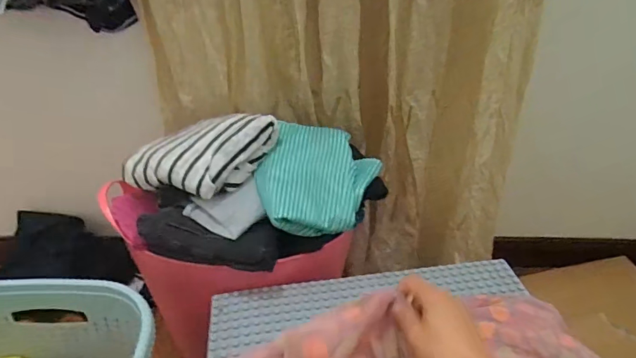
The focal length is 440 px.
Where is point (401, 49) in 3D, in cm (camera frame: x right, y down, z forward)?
(14.6, -22.5, 76.3)

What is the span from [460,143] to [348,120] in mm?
242

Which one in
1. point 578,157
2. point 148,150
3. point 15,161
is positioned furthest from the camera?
point 578,157

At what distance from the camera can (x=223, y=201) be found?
28.35 inches

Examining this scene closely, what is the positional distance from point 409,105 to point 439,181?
230 mm

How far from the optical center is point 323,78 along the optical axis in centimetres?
84.9

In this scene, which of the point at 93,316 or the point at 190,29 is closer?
the point at 93,316

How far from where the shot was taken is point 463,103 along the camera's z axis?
2.892 feet

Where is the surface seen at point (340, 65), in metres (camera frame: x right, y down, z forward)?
(0.043, -0.210, 0.814)

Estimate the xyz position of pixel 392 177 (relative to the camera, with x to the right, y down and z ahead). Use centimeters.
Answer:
(15.7, -0.2, 92.5)

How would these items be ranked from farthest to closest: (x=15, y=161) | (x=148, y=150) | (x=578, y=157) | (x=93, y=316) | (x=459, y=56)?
1. (x=578, y=157)
2. (x=15, y=161)
3. (x=459, y=56)
4. (x=148, y=150)
5. (x=93, y=316)

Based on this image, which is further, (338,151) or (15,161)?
(15,161)

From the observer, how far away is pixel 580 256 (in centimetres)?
125.0

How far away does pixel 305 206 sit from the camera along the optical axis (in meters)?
0.716

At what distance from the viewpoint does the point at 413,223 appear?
0.947 metres

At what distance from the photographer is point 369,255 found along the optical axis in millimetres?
1010

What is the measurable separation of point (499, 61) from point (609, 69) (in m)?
0.686

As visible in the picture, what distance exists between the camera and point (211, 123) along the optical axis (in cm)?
76.8

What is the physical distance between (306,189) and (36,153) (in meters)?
0.850

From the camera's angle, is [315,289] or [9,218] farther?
[9,218]

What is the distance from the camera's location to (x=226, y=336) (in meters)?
0.661

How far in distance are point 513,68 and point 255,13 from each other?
48.8 cm

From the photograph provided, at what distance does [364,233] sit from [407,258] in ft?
0.363
